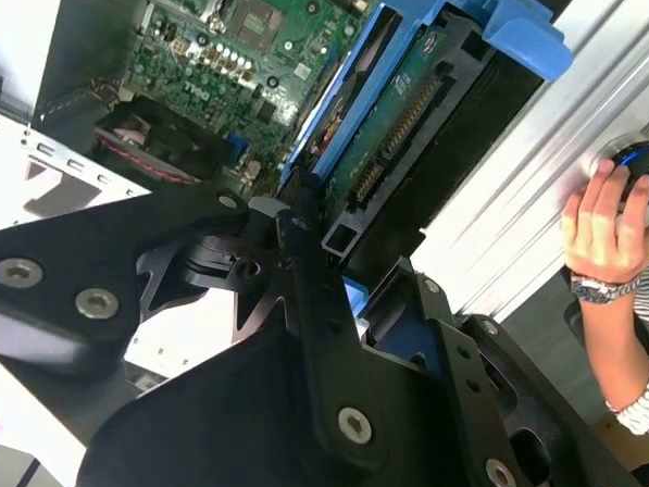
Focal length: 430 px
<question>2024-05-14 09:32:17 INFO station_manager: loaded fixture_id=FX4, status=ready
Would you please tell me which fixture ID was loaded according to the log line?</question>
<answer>The fixture ID that was loaded is FX4.</answer>
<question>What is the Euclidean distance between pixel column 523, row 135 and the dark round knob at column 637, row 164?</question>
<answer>10.9 centimetres</answer>
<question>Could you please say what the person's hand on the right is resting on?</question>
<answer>The hand is resting on a dark, round device with a blue light.</answer>
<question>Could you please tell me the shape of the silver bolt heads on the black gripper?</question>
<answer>Round</answer>
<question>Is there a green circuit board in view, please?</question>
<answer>Yes, there is.</answer>
